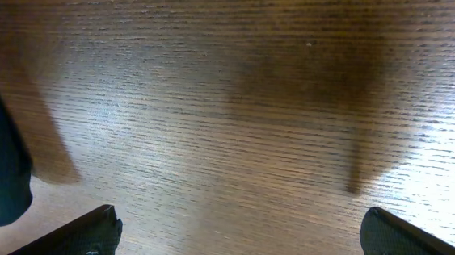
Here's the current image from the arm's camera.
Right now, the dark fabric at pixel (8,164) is 151 millimetres from the gripper tips.
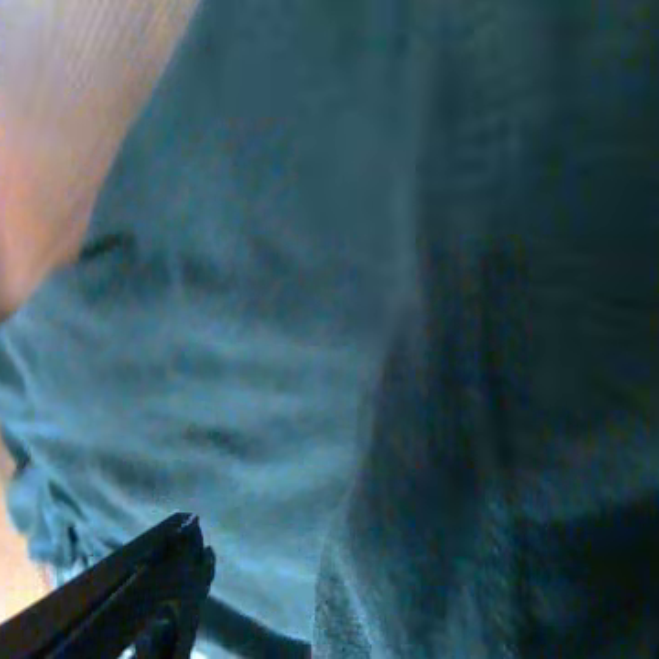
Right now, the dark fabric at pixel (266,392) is 74 millimetres from the gripper tips.
